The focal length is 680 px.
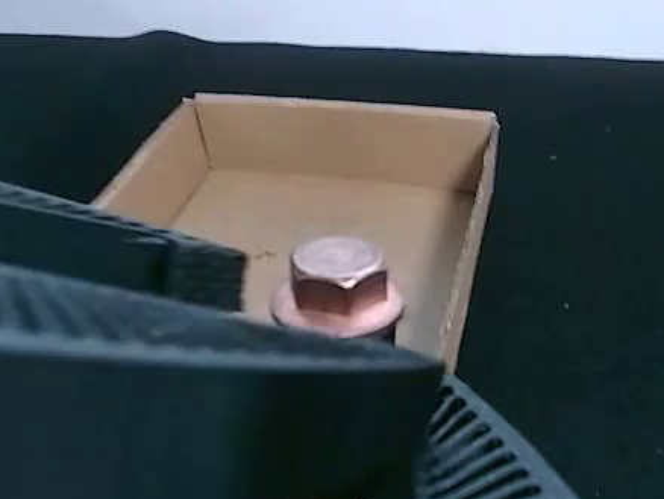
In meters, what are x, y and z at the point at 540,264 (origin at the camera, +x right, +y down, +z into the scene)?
(0.090, 0.007, 0.289)

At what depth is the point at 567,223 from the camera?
0.31 metres

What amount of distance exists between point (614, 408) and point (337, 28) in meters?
0.33

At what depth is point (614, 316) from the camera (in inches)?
10.35

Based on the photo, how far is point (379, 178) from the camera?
340mm

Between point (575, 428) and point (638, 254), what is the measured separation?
0.10 metres

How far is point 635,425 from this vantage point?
22.6 cm

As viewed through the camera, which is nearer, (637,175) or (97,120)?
(637,175)

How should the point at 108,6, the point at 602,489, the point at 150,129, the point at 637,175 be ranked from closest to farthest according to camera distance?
the point at 602,489 → the point at 637,175 → the point at 150,129 → the point at 108,6

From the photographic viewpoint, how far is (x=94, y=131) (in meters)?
0.42

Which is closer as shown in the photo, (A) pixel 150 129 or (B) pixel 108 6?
(A) pixel 150 129

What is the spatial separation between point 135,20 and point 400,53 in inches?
7.89

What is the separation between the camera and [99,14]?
0.52 meters

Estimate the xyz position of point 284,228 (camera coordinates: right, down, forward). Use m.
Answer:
(-0.023, -0.010, 0.326)

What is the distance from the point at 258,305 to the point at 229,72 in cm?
22.3

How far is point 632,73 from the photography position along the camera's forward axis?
40.0cm

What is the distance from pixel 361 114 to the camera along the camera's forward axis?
0.32m

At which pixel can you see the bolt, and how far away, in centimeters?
(338,288), 10.8 centimeters
